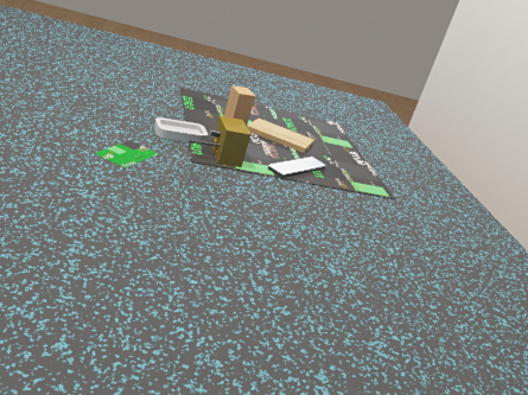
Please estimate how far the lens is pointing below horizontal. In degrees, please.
25
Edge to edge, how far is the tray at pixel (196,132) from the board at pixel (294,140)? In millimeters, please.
116
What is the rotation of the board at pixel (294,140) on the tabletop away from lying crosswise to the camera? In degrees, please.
19
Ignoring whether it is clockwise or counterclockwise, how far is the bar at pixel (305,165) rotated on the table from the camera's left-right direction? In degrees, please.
48
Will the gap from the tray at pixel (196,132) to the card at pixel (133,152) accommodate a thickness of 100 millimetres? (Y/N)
N
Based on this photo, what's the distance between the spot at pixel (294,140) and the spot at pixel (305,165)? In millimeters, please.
110
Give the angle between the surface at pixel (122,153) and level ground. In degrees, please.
0
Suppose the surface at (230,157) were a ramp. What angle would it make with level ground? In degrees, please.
90
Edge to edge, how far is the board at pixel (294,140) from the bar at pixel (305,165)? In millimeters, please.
34
